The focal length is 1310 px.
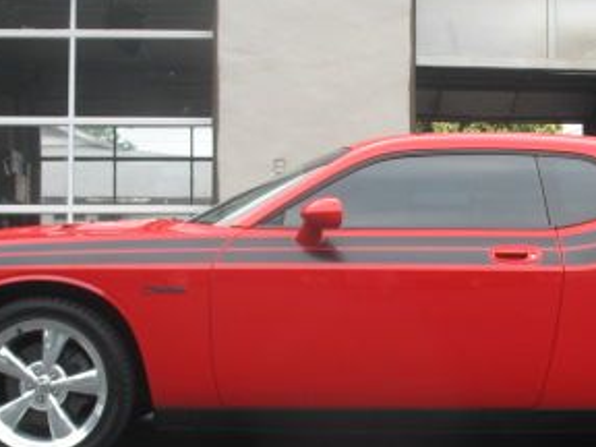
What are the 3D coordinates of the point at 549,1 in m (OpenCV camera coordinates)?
(1.93, -1.71, 10.06)

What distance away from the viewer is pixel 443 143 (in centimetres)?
623

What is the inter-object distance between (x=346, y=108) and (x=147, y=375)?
165 inches

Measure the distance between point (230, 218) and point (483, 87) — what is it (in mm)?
9397

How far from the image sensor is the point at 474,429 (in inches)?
235

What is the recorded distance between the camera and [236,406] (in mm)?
5969

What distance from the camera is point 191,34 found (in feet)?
33.1

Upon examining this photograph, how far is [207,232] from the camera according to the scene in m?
6.09

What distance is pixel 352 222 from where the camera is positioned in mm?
6041

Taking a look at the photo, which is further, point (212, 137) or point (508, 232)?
point (212, 137)

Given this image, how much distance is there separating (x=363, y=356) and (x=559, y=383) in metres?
0.90

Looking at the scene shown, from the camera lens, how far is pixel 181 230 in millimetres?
6161

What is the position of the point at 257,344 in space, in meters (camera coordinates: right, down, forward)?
(-0.18, 0.54, 5.90)

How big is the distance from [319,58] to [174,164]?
1367 millimetres

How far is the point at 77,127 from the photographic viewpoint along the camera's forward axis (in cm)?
1011

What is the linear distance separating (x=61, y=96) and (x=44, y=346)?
14.7ft

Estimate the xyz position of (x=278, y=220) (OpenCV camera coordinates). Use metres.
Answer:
(-0.09, -0.01, 6.03)

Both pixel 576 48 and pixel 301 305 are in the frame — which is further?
pixel 576 48

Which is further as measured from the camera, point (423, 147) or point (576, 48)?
point (576, 48)

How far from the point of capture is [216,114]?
977 centimetres

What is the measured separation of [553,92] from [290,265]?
11.0 metres
